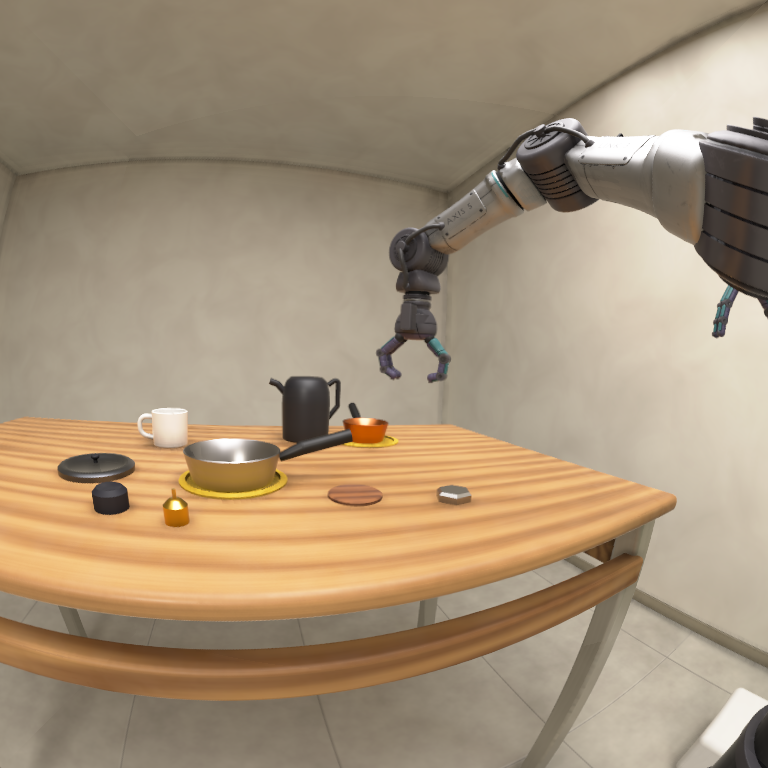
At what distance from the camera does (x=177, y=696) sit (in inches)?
8.74

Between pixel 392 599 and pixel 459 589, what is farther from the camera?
pixel 459 589

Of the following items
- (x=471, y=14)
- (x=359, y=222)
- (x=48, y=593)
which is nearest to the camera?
(x=48, y=593)

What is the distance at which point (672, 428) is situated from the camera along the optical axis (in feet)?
3.973

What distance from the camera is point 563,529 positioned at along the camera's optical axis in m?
0.375

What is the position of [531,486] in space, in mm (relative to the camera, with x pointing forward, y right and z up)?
(542, 237, -165)

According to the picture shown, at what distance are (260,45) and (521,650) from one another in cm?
300.6

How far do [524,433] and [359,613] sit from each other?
4.760 feet

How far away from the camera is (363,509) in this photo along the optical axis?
1.458 ft

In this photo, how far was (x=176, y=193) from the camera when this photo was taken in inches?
92.06

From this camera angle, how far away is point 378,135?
222.0 centimetres

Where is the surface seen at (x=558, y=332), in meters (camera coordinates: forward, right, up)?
(1.907, 0.990, 0.292)

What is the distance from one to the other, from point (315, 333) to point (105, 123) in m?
2.374

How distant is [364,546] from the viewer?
34.5 cm

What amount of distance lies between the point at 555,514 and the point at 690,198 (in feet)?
1.311

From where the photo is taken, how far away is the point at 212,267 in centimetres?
250.3

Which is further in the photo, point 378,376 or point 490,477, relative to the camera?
point 378,376

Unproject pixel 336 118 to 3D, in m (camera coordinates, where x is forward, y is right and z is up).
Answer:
(2.008, -0.320, 1.788)

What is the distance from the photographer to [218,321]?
2.553m

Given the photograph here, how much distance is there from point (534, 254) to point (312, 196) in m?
1.816

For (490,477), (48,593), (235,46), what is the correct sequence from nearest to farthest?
1. (48,593)
2. (490,477)
3. (235,46)

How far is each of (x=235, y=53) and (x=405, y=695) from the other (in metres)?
2.925

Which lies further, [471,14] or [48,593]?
[471,14]
